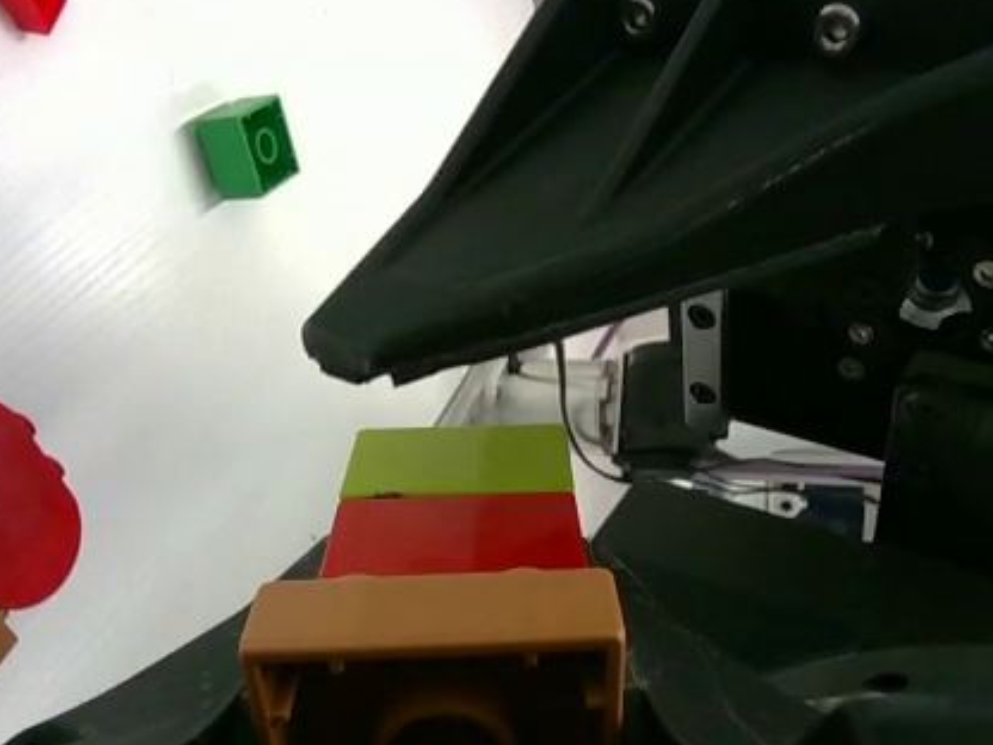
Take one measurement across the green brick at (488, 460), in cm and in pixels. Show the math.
Real size ≈ 3.1 cm
Opposite edges: (348, 464), (568, 458)
Size in the image = √((568 - 348)² + (464 - 458)²) = 220 px
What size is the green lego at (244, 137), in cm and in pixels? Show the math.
Real size ≈ 3.4 cm
Opposite edges: (233, 104), (263, 195)
Size in the image = √((263 - 233)² + (195 - 104)²) = 96 px
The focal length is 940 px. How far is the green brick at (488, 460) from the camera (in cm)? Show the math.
Distance from the camera = focal length × real size / size in the image = 940 × 3.1 / 220 = 13.2 cm
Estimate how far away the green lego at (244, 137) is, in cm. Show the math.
Distance from the camera = focal length × real size / size in the image = 940 × 3.4 / 96 = 33.3 cm
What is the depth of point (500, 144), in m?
0.132
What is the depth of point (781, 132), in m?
0.120
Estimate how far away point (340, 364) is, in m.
0.111
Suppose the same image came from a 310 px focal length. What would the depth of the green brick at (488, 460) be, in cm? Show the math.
Distance from the camera = focal length × real size / size in the image = 310 × 3.1 / 220 = 4.4 cm
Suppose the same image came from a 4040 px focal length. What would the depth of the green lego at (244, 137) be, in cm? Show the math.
Distance from the camera = focal length × real size / size in the image = 4040 × 3.4 / 96 = 143.1 cm
